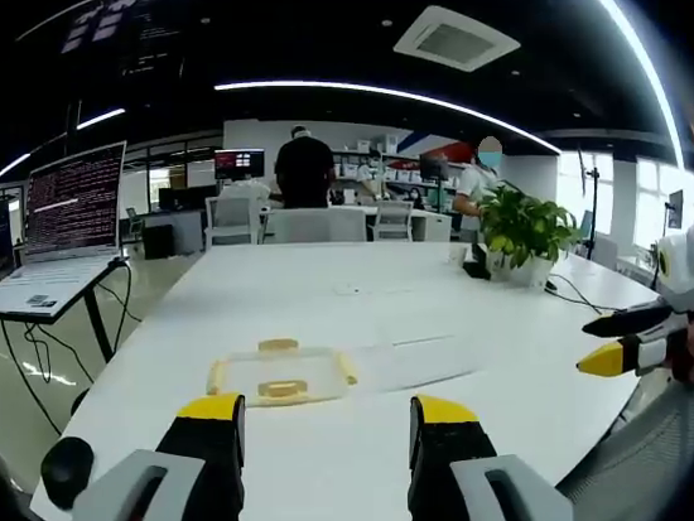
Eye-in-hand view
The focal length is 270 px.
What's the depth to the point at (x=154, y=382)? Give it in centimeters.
28.3 centimeters
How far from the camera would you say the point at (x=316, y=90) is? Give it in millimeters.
4453 millimeters
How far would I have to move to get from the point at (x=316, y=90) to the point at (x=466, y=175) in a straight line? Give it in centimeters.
415.0 centimeters
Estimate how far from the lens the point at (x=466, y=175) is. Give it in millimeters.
1681 millimeters
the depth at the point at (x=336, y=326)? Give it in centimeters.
49.9 centimeters
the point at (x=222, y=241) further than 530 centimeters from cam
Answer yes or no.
No
